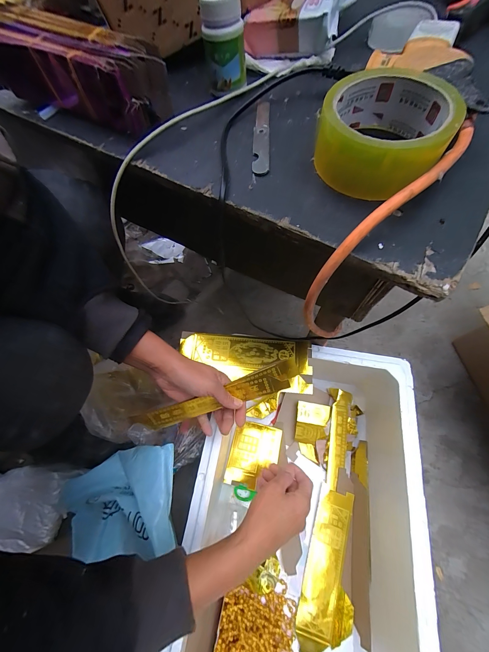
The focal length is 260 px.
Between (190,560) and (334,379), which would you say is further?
(334,379)

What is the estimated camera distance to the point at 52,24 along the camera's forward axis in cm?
25.1

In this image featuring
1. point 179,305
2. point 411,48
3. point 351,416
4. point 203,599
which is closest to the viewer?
point 411,48

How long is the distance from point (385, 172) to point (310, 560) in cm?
59.8

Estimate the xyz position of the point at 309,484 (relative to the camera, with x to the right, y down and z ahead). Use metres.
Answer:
(0.093, 0.227, 0.366)

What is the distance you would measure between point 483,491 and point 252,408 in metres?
0.51

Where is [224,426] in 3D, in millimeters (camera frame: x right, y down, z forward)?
(-29, 150, 380)

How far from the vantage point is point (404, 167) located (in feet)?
0.56

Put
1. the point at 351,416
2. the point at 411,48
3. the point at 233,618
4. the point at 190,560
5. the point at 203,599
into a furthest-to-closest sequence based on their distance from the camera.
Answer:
the point at 351,416 > the point at 233,618 > the point at 190,560 > the point at 203,599 > the point at 411,48

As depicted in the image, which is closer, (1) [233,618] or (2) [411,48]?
(2) [411,48]

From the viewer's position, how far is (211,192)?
0.693 feet

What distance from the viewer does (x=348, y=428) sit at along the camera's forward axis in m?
0.55

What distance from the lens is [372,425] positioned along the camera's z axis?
55.8cm

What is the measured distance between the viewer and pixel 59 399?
25.9 centimetres

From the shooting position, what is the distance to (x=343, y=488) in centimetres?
50.8

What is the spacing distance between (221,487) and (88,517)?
255mm

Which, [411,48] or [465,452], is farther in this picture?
[465,452]

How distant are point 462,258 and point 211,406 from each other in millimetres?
333

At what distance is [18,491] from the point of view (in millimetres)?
524

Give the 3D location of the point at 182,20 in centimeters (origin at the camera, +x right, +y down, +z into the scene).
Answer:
(-6.6, -32.3, 27.1)

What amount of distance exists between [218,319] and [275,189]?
1.807 ft

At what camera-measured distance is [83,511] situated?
0.49m

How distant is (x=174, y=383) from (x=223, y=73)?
345 mm
